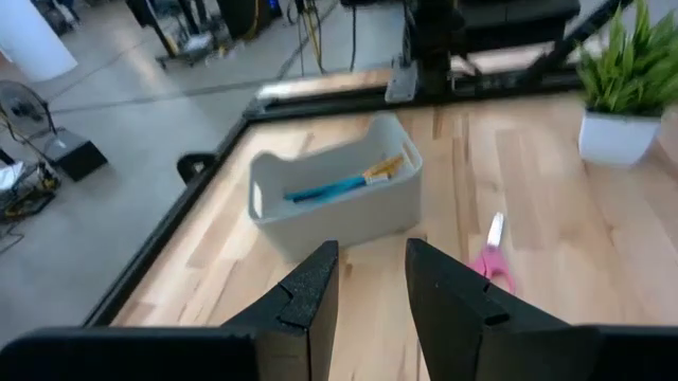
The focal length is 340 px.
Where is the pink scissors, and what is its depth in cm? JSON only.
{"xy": [491, 266], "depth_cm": 34.0}
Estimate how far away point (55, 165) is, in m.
2.91
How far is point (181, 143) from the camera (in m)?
2.98
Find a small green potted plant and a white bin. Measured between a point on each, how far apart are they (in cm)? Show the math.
Small green potted plant: pixel (629, 77), depth ≈ 33.1 cm
White bin: pixel (375, 211), depth ≈ 37.1 cm
Gap across the image ≈ 27.8 cm
Depth gap = 37.1 − 33.1 = 4.0 cm
Total distance = √(gap across the image² + depth gap²) = √(27.8² + 4.0²) = 28.1 cm
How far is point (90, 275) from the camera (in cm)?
200.1
